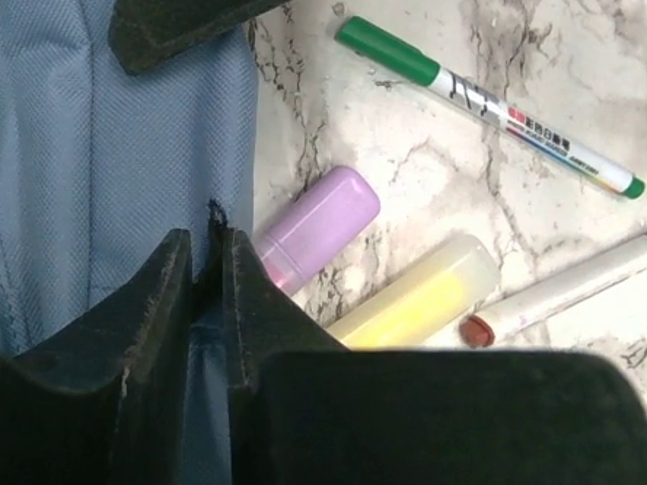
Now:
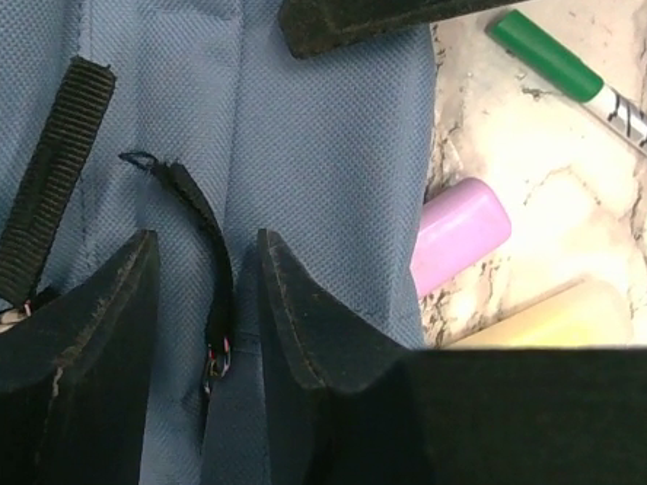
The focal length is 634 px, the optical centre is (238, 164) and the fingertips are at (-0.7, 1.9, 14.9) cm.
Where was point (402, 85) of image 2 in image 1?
[227, 84]
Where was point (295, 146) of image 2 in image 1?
[145, 150]
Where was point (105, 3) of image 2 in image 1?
out of view
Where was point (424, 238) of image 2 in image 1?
[303, 224]
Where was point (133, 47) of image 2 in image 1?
[5, 85]
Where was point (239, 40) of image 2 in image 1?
[90, 65]
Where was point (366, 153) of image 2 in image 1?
[204, 148]
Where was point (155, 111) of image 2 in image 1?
[26, 137]
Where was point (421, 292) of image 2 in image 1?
[308, 273]
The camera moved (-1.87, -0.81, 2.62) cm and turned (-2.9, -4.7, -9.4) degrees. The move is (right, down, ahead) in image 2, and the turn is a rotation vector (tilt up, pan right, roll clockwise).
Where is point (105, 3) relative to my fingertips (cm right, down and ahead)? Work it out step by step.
Same point in image 1: out of view, so can't triangulate
Depth: about 14.3 cm
Right of the camera = (x - centre x) * depth / focal length = (105 - 238) * 14.3 / 634 = -3.0 cm
Down from the camera = (y - centre y) * depth / focal length = (3 - 164) * 14.3 / 634 = -3.6 cm
From the fingertips = (right, down, depth) - fingertips = (-3.0, -3.6, 14.3) - (-0.7, 1.9, 14.9) = (-2.3, -5.5, -0.6) cm
Between the fingers? no
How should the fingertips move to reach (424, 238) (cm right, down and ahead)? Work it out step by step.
Same point in image 1: (303, 224)
Lens distortion: small
Corrected for the turn = (303, 224) rotated by (2.9, 4.7, 9.4) degrees = (347, 207)
Shift in x = 347 - 424 = -77 px
Pixels from centre = 347 - 238 = 109 px
Depth = (focal length * move right - pixels from centre * move ahead) / shift = (634 * (-1.87) - 109 * 2.62) / (-77) = (-1185.58 - 285.58) / (-77) = -1471.16 / (-77) = 19.1 cm
Right of the camera = (x - centre x) * depth / focal length = (424 - 238) * 19.1 / 634 = 5.6 cm
Down from the camera = (y - centre y) * depth / focal length = (238 - 164) * 19.1 / 634 = 2.2 cm
From the fingertips = (right, down, depth) - fingertips = (5.6, 2.2, 19.1) - (-0.7, 1.9, 14.9) = (6.3, 0.3, 4.2) cm
Between the fingers? no
